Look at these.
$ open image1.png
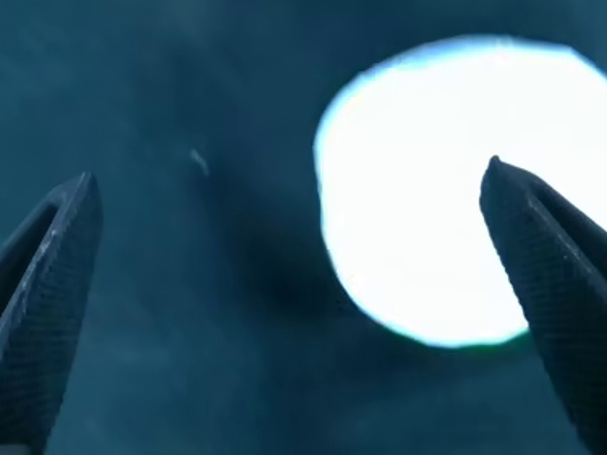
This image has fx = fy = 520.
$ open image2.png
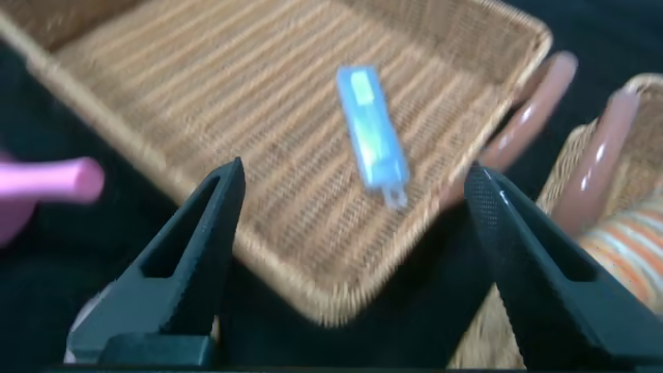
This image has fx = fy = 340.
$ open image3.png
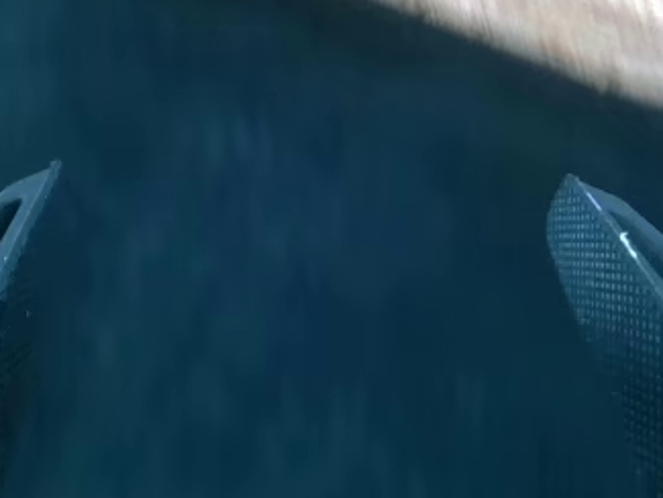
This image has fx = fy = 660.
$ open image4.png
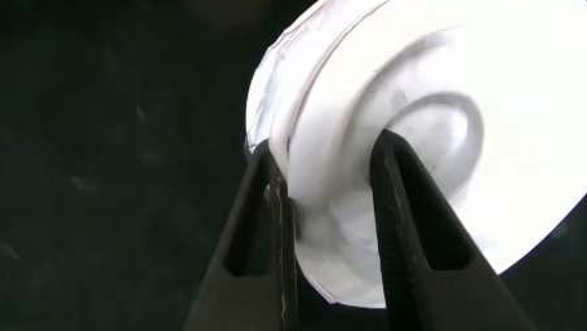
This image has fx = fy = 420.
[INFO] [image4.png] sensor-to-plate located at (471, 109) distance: 11.3 cm.
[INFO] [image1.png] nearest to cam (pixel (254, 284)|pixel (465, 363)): Pixel (254, 284).
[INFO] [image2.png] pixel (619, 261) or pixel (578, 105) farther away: Pixel (578, 105).
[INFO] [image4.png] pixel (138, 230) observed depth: 20.8 cm.
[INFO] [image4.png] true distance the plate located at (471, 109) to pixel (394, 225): 4.9 cm.
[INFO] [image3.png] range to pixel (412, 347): 28.9 cm.
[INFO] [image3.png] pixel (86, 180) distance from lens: 28.4 cm.
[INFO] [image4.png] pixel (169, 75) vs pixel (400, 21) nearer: Pixel (400, 21).
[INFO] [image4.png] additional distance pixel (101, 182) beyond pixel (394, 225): 11.7 cm.
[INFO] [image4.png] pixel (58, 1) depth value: 18.8 cm.
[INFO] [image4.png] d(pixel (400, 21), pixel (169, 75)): 14.0 cm.
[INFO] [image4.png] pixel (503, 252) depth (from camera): 13.1 cm.
